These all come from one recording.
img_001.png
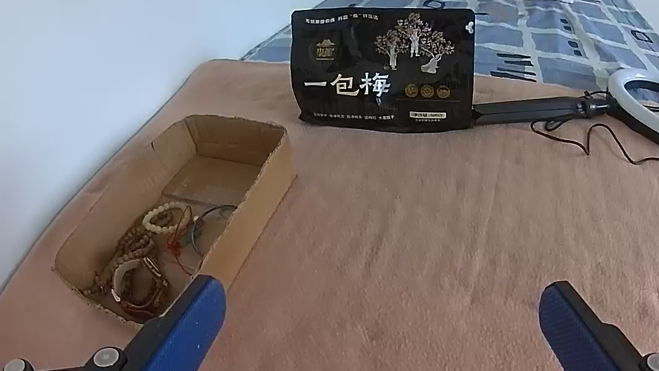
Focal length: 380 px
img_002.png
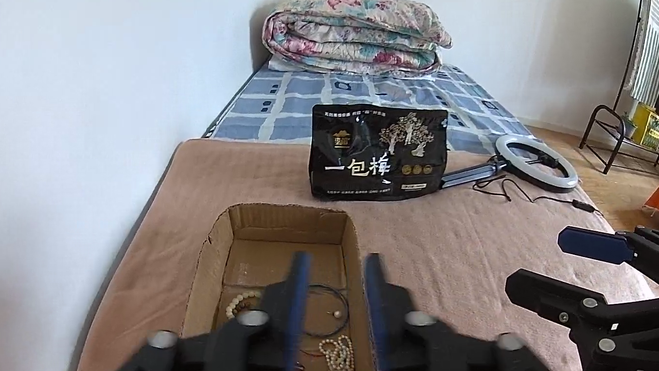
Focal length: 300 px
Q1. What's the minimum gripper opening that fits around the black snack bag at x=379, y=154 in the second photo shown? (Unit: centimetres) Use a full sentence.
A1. The width across the black snack bag at x=379, y=154 in the second photo shown works out to 15.6 cm.

